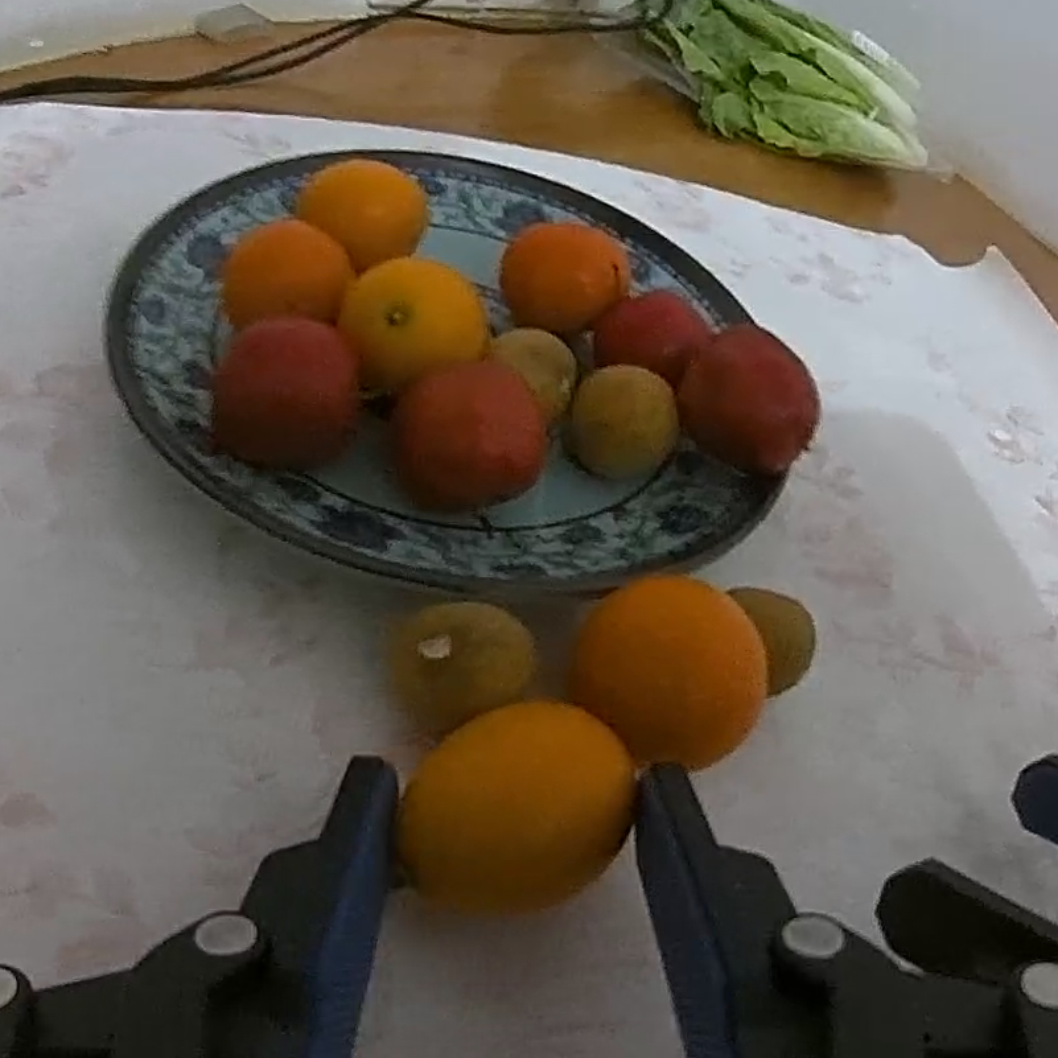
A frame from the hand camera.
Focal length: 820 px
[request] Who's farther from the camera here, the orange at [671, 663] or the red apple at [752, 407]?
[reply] The red apple, it's more distant.
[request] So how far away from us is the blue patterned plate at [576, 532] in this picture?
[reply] It's about 6.8 inches away.
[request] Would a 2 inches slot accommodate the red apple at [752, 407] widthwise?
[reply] Yes.
